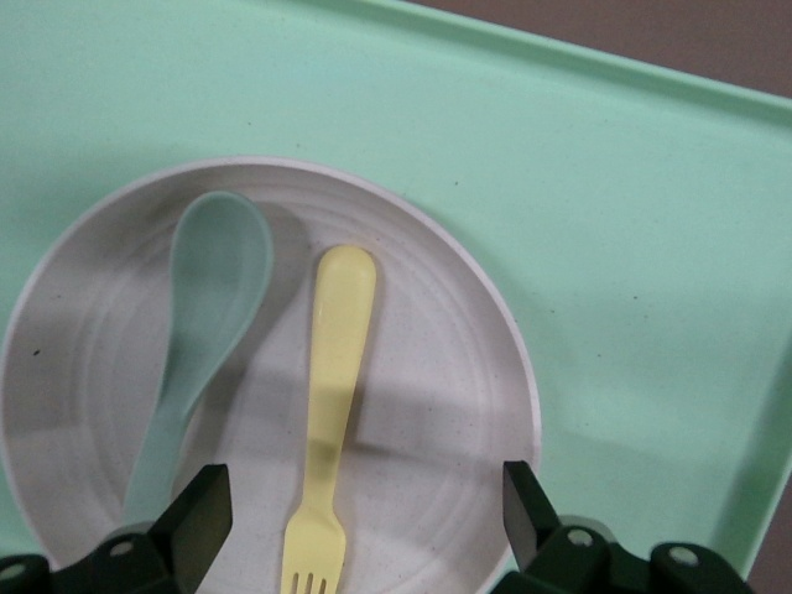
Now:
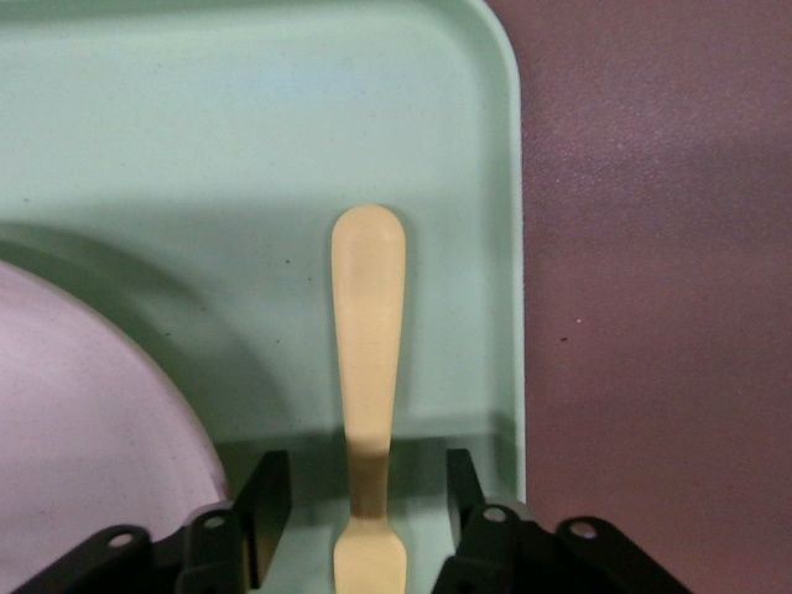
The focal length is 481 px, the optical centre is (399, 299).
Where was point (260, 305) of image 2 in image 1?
[607, 324]
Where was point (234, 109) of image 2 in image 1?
[654, 174]
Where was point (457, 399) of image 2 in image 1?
[725, 448]
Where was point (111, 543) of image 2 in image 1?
on the gripper
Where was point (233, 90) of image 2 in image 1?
[659, 160]
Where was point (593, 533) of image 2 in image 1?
on the gripper
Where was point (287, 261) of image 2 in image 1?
[642, 298]
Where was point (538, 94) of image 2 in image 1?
out of view
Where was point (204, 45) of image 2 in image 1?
[653, 121]
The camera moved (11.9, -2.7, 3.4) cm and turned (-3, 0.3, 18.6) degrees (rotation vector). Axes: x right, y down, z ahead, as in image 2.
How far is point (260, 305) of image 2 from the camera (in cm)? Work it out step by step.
Match in image 1: (607, 324)
Lens distortion: small
Without the rotation = (607, 324) rotated by (3, -0.3, -18.6) degrees = (598, 232)
Shift in x = 598 - 260 = 338 px
Pixels from centre = 598 - 399 = 199 px
Depth = (focal length * move right - pixels from centre * move ahead) / shift = (481 * 11.9 - 199 * 3.4) / 338 = (5723.9 - 676.6) / 338 = 5047.3 / 338 = 14.9 cm
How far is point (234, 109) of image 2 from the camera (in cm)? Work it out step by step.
Match in image 1: (654, 174)
Lens distortion: small
Without the rotation = (654, 174) rotated by (3, -0.3, -18.6) degrees = (598, 71)
Shift in x = 598 - 234 = 364 px
Pixels from centre = 598 - 399 = 199 px
Depth = (focal length * move right - pixels from centre * move ahead) / shift = (481 * 11.9 - 199 * 3.4) / 364 = (5723.9 - 676.6) / 364 = 5047.3 / 364 = 13.9 cm
